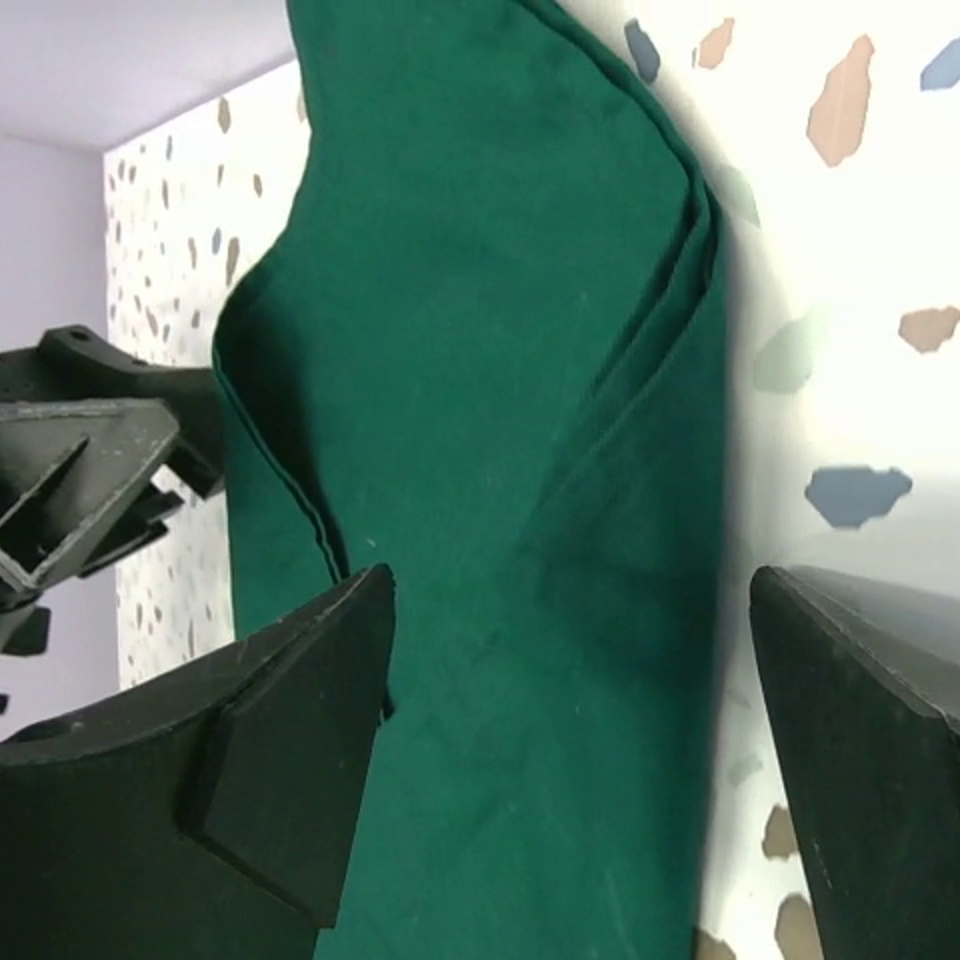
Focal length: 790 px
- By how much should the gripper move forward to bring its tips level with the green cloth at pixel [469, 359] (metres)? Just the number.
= 0.082
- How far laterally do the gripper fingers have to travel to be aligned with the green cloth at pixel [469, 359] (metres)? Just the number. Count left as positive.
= 0.029
